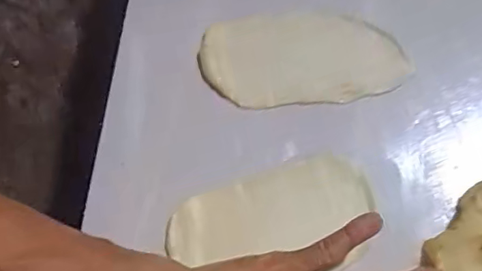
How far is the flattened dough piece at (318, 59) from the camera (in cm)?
39.7
